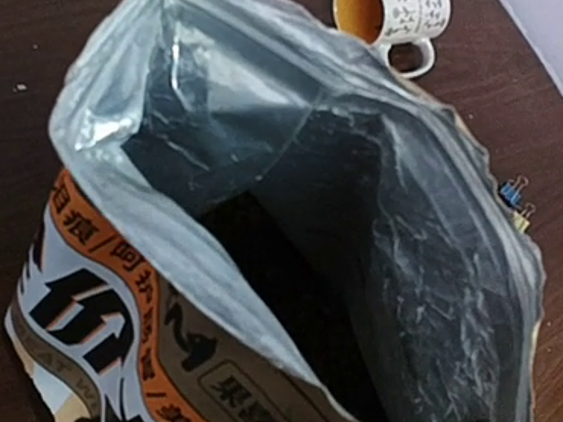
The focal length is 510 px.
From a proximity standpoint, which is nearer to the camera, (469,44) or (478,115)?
(478,115)

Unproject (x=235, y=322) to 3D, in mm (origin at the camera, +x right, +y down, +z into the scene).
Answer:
(-9, 21, 97)

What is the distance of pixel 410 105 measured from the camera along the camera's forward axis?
129 mm

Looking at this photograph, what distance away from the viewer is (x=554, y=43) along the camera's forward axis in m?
0.755

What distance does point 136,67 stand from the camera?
0.412 feet

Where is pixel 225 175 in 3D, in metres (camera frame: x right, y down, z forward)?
(-0.020, -0.012, 0.179)

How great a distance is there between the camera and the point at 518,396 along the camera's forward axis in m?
0.124

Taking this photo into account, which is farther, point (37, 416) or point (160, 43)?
point (37, 416)

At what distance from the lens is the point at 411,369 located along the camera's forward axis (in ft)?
0.544

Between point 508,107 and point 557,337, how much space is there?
1.032 feet

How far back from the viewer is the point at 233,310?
0.323 feet

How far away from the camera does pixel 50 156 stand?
396 mm

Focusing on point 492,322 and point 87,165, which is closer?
point 87,165

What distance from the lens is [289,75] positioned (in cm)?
13.7

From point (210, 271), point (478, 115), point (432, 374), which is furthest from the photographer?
point (478, 115)

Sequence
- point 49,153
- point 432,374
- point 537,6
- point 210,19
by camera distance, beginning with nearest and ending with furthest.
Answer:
point 210,19
point 432,374
point 49,153
point 537,6

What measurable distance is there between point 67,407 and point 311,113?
156 mm

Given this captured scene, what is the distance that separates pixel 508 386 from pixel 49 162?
0.379m

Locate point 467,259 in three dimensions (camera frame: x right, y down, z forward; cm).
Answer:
(5.3, 1.4, 14.0)

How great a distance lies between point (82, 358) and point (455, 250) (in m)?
0.135

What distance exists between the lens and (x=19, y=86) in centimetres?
40.8

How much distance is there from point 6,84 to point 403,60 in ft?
1.467

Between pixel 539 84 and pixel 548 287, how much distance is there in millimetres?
337
